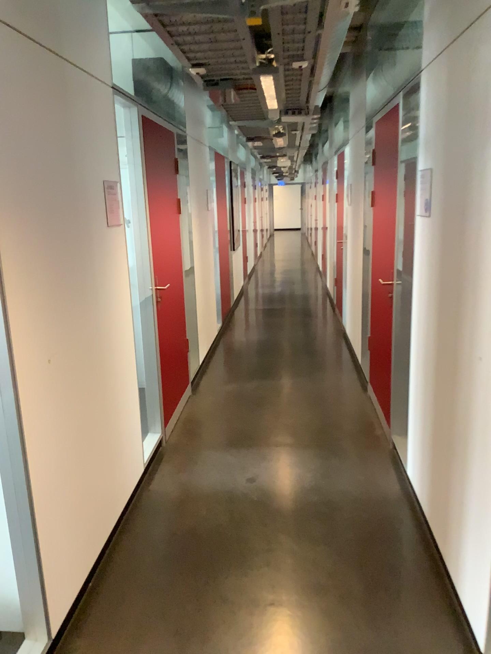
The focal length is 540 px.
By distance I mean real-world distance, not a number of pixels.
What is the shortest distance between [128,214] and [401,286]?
5.39 ft

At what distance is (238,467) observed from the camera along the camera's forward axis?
3322 millimetres

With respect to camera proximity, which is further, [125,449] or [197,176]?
[197,176]

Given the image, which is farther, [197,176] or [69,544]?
[197,176]

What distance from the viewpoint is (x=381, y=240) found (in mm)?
3879

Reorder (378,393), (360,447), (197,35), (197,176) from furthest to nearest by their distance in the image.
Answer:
(197,176), (378,393), (360,447), (197,35)

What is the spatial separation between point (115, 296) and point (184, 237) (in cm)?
185

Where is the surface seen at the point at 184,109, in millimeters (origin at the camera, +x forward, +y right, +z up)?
(4629, -514, 1792)

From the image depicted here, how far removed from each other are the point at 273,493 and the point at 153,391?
3.35ft

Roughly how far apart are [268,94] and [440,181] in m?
2.02

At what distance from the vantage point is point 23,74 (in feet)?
5.83

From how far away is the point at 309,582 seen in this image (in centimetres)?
231

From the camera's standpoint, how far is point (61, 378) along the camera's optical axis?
2031mm

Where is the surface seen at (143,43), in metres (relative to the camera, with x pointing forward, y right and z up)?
(4.49, -0.84, 2.29)

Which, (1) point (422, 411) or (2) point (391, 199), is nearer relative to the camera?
(1) point (422, 411)

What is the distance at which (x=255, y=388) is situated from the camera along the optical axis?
470cm

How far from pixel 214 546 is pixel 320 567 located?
50 centimetres

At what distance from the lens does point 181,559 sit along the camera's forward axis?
98.0 inches

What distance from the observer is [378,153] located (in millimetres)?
3742

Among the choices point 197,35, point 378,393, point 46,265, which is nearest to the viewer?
point 46,265

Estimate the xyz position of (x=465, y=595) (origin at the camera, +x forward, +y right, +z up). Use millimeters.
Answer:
(1932, 787, -981)

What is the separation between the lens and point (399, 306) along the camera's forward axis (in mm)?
3221

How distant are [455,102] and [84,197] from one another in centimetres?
151
